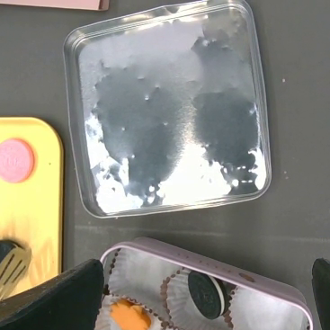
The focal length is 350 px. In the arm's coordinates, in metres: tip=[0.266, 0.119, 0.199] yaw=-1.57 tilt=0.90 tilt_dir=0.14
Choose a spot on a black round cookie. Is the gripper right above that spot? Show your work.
Black round cookie: at (207, 293)
Spot straight below the gripper: (241, 242)
Offset right in the image: about -0.026 m
Offset up in the image: about -0.043 m
Image right, in the arm's axes = (cos(yaw), sin(yaw)) = (cos(-1.57), sin(-1.57)) = (0.001, -1.000)
Image up, in the arm's axes = (-sin(yaw), cos(yaw)) = (1.000, 0.001)
Move = offset right * image right + offset up * image up = -0.026 * (0.001, -1.000) + (-0.043) * (1.000, 0.001) = (-0.043, 0.026) m
Goal = tip + move = (0.266, 0.119) + (-0.043, 0.026) = (0.223, 0.145) m
Distance to move = sqrt((-0.043)^2 + 0.026^2) = 0.050 m
Lined up (within 0.02 m)? 0.050 >= 0.02, so no
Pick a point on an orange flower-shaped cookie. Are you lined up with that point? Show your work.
Orange flower-shaped cookie: at (130, 316)
Spot straight below the gripper: (241, 242)
Offset right in the image: about -0.098 m
Offset up in the image: about -0.068 m
Image right, in the arm's axes = (cos(yaw), sin(yaw)) = (cos(-1.57), sin(-1.57)) = (0.001, -1.000)
Image up, in the arm's axes = (-sin(yaw), cos(yaw)) = (1.000, 0.001)
Move = offset right * image right + offset up * image up = -0.098 * (0.001, -1.000) + (-0.068) * (1.000, 0.001) = (-0.068, 0.098) m
Goal = tip + move = (0.266, 0.119) + (-0.068, 0.098) = (0.198, 0.217) m
Distance to move = sqrt((-0.068)^2 + 0.098^2) = 0.119 m
Lined up (within 0.02 m)? 0.119 >= 0.02, so no
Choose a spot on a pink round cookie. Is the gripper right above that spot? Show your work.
Pink round cookie: at (13, 159)
Spot straight below the gripper: (241, 242)
Offset right in the image: about -0.231 m
Offset up in the image: about 0.080 m
Image right, in the arm's axes = (cos(yaw), sin(yaw)) = (cos(-1.57), sin(-1.57)) = (0.001, -1.000)
Image up, in the arm's axes = (-sin(yaw), cos(yaw)) = (1.000, 0.001)
Move = offset right * image right + offset up * image up = -0.231 * (0.001, -1.000) + 0.080 * (1.000, 0.001) = (0.080, 0.231) m
Goal = tip + move = (0.266, 0.119) + (0.080, 0.231) = (0.346, 0.350) m
Distance to move = sqrt(0.080^2 + 0.231^2) = 0.244 m
Lined up (within 0.02 m)? 0.244 >= 0.02, so no
